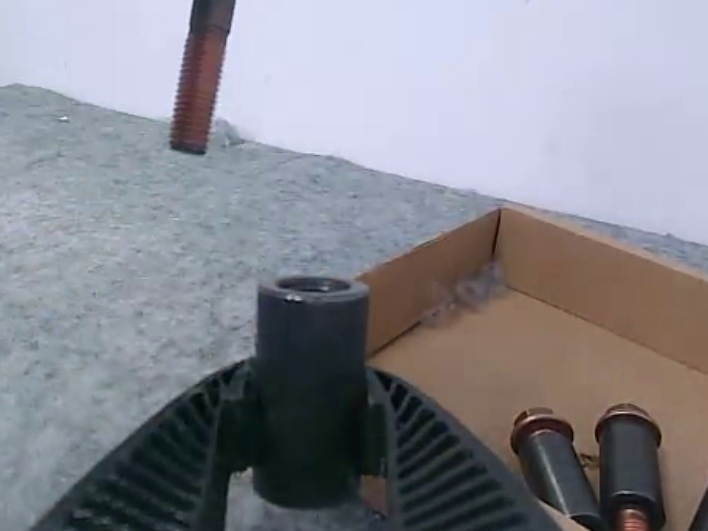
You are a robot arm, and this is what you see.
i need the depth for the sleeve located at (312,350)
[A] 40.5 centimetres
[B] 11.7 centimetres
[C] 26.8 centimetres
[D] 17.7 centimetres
B
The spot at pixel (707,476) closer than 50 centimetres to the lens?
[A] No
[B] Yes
B
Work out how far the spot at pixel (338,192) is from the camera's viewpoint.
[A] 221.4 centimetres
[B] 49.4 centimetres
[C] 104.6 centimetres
B
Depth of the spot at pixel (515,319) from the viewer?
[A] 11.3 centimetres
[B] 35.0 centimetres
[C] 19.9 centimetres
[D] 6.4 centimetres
B
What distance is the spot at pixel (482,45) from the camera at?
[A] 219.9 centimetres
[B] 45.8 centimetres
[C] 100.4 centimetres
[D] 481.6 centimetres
B
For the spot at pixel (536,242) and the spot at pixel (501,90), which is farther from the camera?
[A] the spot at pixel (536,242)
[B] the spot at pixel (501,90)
B
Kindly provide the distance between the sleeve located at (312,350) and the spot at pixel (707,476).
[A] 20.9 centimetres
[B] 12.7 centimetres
A
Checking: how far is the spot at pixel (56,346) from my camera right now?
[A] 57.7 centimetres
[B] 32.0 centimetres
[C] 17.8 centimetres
B
